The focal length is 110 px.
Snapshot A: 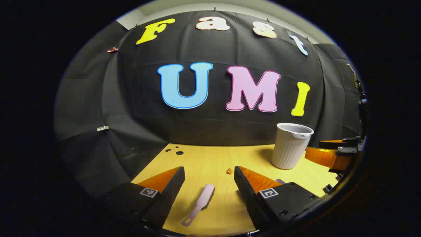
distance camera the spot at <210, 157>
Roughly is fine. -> 61 cm
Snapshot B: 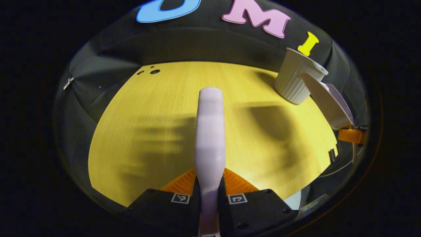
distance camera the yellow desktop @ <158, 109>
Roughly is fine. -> 28 cm
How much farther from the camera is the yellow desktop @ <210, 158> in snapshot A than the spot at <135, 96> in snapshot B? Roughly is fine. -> 29 cm
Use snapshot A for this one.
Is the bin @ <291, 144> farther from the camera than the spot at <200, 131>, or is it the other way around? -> The spot at <200, 131>
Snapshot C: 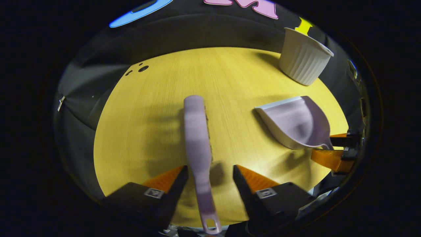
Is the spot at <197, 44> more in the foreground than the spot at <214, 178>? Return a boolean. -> False
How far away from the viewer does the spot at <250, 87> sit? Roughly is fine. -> 29 cm
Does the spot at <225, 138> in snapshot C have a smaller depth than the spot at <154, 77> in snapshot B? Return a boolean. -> True
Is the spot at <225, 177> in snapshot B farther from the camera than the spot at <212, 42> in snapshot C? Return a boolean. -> False
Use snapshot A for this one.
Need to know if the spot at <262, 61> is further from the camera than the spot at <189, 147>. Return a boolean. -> False
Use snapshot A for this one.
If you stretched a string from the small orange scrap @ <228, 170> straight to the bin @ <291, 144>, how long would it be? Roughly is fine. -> 34 cm
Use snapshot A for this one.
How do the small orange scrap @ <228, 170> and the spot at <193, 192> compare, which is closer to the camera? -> The spot at <193, 192>
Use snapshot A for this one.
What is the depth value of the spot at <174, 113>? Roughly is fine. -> 61 cm
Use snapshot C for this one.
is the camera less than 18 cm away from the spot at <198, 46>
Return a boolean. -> False
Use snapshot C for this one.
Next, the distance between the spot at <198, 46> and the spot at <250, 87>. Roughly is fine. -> 43 cm
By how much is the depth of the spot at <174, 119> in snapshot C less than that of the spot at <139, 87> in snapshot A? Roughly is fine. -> 29 cm
